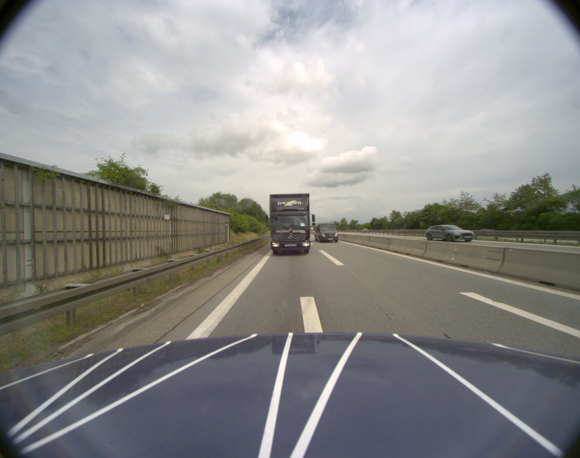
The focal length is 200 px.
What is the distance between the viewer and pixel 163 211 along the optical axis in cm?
880

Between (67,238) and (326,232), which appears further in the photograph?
(326,232)

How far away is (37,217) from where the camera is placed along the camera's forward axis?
4.41 m

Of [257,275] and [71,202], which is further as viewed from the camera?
[257,275]

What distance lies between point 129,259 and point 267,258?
6.43 meters

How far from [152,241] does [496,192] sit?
73.7 m

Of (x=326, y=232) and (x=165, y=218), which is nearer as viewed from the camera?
(x=165, y=218)

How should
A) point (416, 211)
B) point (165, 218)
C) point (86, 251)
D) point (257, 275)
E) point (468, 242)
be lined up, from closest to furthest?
point (86, 251)
point (257, 275)
point (165, 218)
point (468, 242)
point (416, 211)

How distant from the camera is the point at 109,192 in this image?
611 centimetres

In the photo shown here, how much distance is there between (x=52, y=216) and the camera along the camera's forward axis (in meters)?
4.64

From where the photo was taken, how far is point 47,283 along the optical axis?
454 centimetres

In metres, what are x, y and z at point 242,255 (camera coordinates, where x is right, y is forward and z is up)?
(-3.05, 12.87, -1.53)

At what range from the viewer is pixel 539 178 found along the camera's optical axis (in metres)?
41.1

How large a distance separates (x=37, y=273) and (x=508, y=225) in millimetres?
64252

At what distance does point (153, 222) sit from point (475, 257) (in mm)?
11975

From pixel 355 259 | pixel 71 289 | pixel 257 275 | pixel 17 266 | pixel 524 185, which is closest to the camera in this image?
pixel 17 266

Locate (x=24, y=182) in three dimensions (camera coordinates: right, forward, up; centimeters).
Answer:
(-544, 416, 100)

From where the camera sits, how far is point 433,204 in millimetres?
74136

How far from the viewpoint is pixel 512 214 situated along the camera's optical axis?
4414 cm

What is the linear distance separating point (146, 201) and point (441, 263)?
39.2 ft

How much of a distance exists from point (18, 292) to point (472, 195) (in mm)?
79731

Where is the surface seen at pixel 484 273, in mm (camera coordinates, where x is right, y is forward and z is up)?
(6194, 6516, -1341)

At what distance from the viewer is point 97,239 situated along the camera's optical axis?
19.0 feet
